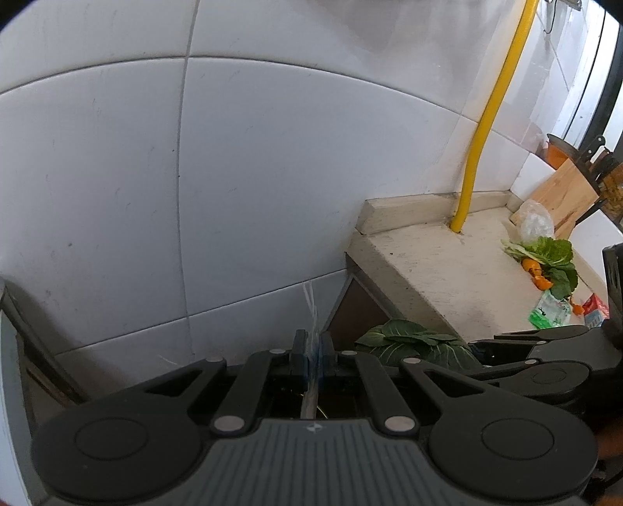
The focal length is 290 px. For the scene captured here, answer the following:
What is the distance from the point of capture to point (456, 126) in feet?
1.04

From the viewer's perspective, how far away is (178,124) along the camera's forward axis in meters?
0.16

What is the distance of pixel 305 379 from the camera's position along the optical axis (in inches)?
3.77

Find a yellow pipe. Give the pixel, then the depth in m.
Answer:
[487, 117], 0.322 m

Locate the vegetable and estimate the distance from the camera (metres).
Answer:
(413,343), 0.183 metres

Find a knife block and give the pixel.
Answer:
[565, 195]

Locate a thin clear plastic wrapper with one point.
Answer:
(310, 311)

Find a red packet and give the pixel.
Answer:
(594, 308)

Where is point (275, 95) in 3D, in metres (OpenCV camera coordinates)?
(-0.027, -0.123, 0.179)

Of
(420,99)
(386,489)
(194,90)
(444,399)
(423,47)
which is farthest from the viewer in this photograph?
(420,99)

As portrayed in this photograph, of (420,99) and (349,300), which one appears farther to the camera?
(349,300)

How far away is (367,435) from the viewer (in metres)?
0.06

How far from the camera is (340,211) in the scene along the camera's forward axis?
1.032ft

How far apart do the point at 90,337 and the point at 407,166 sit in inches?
15.77

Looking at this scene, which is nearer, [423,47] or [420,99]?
[423,47]

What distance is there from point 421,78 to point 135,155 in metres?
0.26

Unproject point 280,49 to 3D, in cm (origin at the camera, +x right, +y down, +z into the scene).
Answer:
(-2.2, -14.7, 15.3)

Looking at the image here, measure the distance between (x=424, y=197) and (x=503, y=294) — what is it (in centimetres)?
17.6

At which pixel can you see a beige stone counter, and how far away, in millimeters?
[440, 265], 341 millimeters

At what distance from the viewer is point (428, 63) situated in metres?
0.22

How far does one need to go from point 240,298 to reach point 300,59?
250 mm

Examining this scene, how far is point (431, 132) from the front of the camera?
0.30 meters

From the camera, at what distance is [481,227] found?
0.47m
